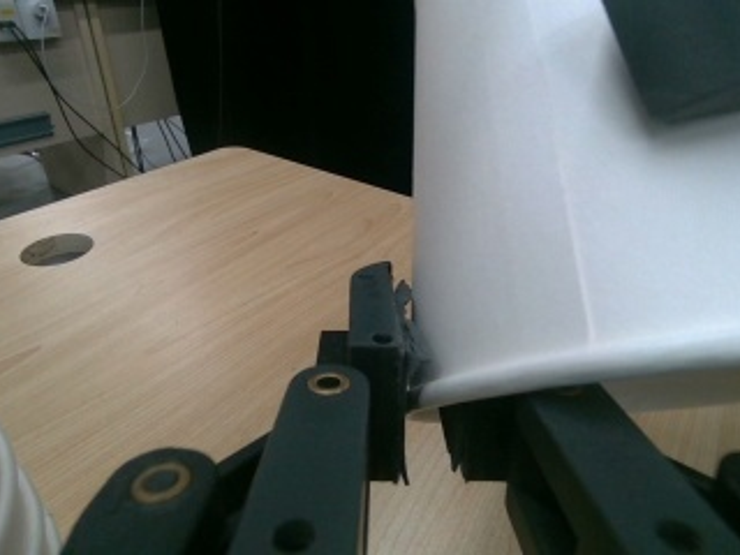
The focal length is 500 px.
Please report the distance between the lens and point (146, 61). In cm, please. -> 145.8 cm.
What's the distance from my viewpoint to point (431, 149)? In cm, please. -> I'd estimate 10.2 cm.
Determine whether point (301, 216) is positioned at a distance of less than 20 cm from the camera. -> No.
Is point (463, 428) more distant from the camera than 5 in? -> No.
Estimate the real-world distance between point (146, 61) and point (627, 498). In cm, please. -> The distance is about 169.6 cm.
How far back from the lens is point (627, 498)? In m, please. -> It's 0.052 m away.
